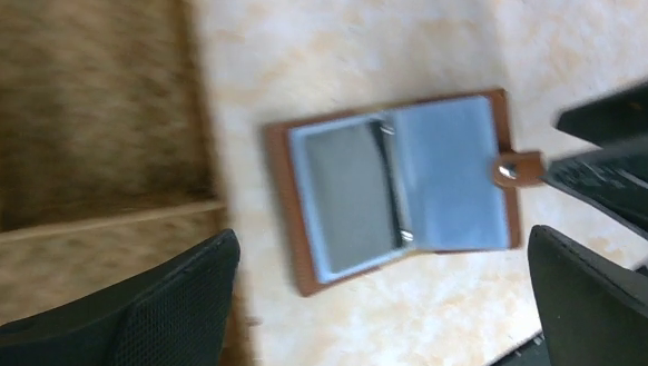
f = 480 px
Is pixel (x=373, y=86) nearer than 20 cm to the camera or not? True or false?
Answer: false
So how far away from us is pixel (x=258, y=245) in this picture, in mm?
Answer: Looks like 287 mm.
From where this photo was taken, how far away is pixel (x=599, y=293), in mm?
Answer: The depth is 93 mm.
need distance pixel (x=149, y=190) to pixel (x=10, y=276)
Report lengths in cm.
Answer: It's about 7.1 cm.
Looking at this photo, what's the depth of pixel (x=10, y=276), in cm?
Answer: I'd say 24.3 cm.
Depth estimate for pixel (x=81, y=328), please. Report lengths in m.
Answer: Approximately 0.079 m.
